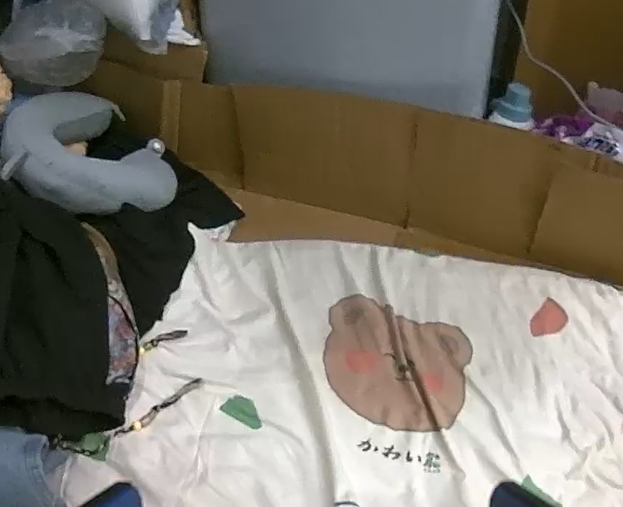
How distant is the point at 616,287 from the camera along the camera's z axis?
0.77 meters

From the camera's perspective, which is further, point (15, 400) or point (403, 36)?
point (403, 36)

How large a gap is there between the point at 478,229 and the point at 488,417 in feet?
1.05

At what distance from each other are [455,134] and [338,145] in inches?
6.96

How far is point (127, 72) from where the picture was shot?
82.0 centimetres

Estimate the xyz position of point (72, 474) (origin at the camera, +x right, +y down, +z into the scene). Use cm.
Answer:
(-26.4, 23.1, 53.2)

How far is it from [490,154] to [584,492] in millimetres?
460

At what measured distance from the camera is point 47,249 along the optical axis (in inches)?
24.28

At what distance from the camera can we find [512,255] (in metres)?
0.83

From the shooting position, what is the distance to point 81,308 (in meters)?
0.60

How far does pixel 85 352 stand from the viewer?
56.9cm

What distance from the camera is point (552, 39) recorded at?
869 mm

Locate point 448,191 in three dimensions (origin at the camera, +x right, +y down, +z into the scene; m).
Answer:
(0.201, -0.096, 0.805)

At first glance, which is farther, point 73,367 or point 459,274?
point 459,274

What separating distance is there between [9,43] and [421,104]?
0.62m

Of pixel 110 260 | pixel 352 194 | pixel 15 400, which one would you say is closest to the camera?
pixel 15 400

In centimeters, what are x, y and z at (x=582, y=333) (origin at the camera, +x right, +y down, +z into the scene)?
(37.5, 9.9, 70.0)

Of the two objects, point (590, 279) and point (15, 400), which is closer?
point (15, 400)

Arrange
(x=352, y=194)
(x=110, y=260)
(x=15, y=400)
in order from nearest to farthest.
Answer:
(x=15, y=400) < (x=110, y=260) < (x=352, y=194)

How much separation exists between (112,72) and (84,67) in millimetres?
56

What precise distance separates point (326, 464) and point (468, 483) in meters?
0.15

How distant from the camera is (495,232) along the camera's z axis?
81.5cm

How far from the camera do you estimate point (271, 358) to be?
662 mm
